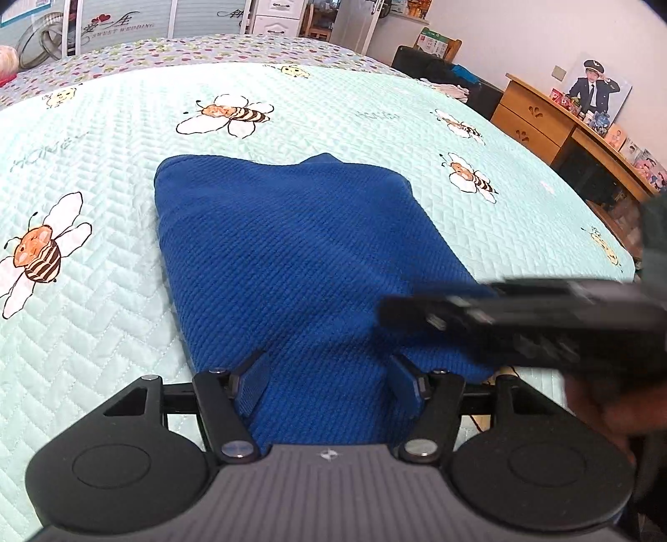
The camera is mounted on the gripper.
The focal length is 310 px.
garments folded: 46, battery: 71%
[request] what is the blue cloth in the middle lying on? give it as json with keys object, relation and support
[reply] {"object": "blue cloth", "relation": "on", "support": "bed cover"}
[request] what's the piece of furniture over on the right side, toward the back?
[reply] a wooden desk with drawers
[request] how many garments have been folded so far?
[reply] 46 garments
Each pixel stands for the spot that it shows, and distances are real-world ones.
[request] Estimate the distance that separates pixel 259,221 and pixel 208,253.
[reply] 39 millimetres
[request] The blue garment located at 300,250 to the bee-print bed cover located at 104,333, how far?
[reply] 141 millimetres
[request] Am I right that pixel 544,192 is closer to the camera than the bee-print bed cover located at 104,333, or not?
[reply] no
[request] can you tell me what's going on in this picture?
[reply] a black gripper is reaching over a bed with a pale green bee-print cover, where a dark blue textured cloth item is laid out, with a wooden desk in the background.
